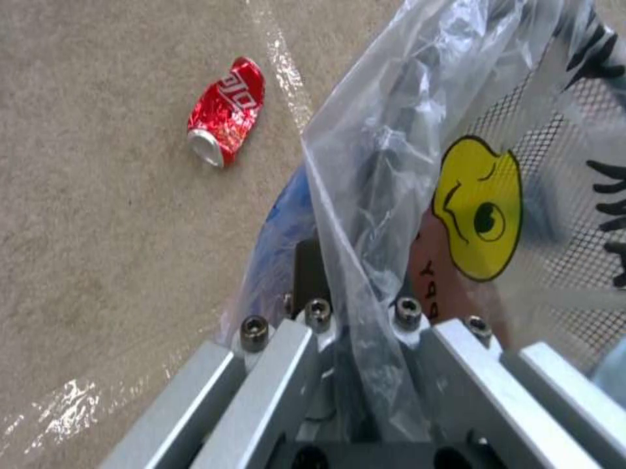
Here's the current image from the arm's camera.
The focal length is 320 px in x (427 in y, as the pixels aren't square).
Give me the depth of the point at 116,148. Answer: About 418 millimetres.
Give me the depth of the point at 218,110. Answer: About 450 millimetres.
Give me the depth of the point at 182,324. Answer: About 383 millimetres.
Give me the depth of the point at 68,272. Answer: About 363 millimetres.
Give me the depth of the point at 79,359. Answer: About 343 millimetres.
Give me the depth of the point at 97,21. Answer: About 463 millimetres.
